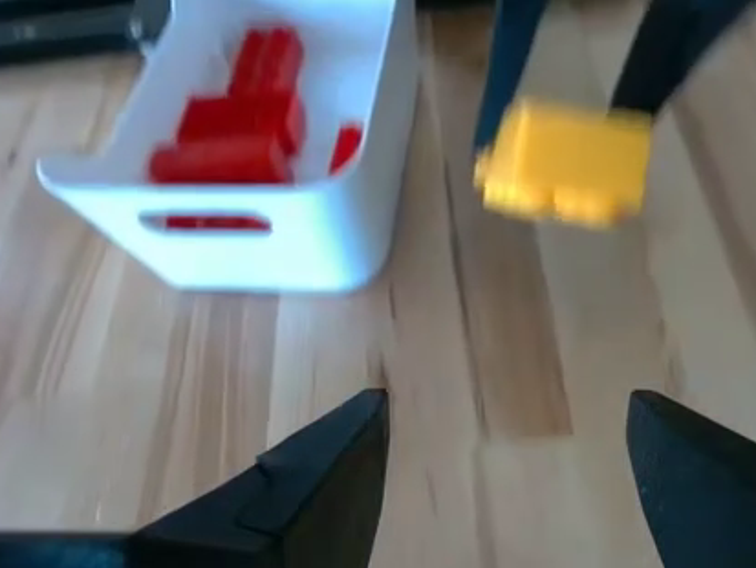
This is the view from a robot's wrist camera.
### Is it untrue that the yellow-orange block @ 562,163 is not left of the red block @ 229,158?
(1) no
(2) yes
1

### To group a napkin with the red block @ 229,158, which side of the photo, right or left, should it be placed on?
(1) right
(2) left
2

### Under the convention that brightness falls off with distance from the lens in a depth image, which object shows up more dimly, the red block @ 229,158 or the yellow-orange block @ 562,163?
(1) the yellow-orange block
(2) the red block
2

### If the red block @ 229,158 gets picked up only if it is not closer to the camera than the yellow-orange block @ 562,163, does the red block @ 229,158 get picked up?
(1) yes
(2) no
1

